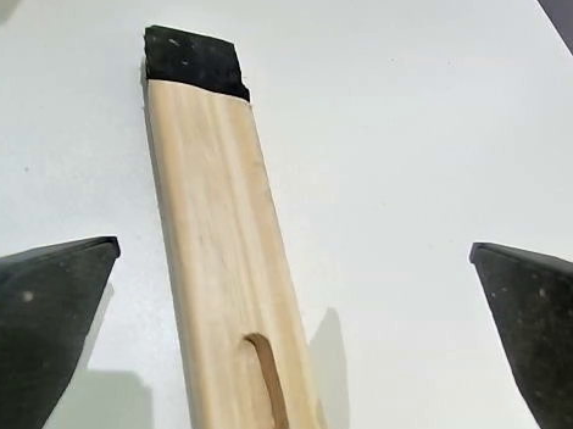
The overall length of the black end cap at 193,59 works out to 1.5 inches.
